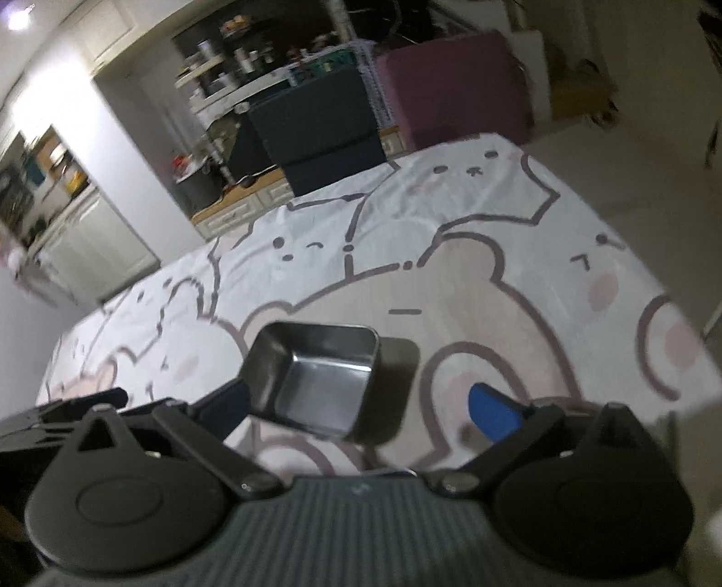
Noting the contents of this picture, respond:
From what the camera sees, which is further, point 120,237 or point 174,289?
point 120,237

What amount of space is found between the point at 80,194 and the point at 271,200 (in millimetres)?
1501

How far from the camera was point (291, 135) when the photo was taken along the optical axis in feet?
3.481

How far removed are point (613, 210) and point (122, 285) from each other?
3509mm

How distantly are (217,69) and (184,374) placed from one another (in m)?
2.002

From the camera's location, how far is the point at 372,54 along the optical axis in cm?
155.1

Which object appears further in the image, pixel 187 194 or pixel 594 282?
pixel 187 194

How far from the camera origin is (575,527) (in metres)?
0.037

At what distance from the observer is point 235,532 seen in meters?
0.040

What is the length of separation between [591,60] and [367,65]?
2005mm

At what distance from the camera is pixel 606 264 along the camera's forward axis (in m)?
0.293

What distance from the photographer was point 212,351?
0.422 m

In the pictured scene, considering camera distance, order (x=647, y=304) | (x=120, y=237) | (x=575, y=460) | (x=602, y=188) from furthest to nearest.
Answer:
1. (x=120, y=237)
2. (x=602, y=188)
3. (x=647, y=304)
4. (x=575, y=460)

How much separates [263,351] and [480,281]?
239mm

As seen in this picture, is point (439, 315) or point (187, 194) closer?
point (439, 315)

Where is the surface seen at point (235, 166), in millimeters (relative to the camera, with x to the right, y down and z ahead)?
(-827, -845, 2035)

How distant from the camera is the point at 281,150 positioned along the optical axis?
1.104 meters

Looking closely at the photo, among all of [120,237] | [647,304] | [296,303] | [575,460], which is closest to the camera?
[575,460]

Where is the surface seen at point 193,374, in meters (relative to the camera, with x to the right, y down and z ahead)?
(-0.224, 0.107, 0.407)

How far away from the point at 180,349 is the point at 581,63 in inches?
128.98

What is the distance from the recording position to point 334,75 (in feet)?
3.004

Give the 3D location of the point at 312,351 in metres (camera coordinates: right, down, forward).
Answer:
(-0.051, 0.060, 0.349)

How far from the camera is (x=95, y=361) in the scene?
53.7 centimetres
